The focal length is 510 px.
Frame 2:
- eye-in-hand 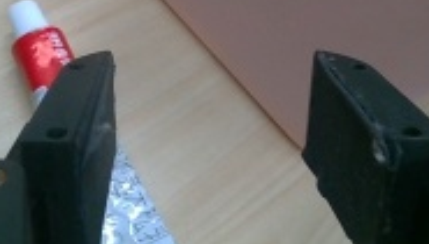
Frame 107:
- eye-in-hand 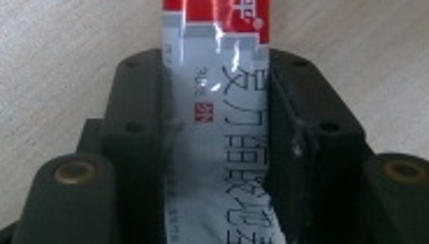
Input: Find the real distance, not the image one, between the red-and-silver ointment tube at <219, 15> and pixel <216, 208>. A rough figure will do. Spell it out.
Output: three centimetres
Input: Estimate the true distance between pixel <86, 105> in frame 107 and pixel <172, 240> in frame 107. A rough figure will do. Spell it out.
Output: three centimetres
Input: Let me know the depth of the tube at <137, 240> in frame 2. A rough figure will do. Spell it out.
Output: seventeen centimetres
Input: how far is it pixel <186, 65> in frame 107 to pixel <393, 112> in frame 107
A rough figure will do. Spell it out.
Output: six centimetres
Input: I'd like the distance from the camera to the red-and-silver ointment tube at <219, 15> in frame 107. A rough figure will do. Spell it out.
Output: eight centimetres
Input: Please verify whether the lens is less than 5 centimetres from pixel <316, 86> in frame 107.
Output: no
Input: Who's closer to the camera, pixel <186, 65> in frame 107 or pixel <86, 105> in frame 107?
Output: pixel <186, 65> in frame 107
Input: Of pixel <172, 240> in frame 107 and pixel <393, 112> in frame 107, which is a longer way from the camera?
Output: pixel <393, 112> in frame 107
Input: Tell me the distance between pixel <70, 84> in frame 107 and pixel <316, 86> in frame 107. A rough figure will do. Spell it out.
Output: five centimetres
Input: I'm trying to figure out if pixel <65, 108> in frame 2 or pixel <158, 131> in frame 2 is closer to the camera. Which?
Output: pixel <65, 108> in frame 2
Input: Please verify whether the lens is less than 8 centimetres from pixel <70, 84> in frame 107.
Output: no
